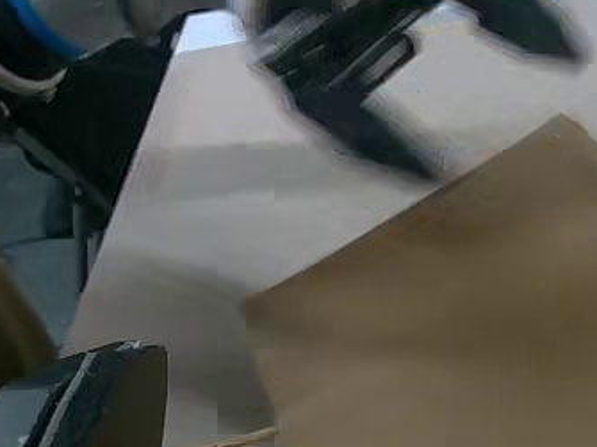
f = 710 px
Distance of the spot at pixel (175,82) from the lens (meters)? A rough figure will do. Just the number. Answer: 0.58
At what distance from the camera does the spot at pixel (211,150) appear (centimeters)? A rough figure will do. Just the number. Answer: 46
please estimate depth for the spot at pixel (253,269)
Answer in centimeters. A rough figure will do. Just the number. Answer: 34
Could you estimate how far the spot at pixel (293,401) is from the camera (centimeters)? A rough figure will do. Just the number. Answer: 26
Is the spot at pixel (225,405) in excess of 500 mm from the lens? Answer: no
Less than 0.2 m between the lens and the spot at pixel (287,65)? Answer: no
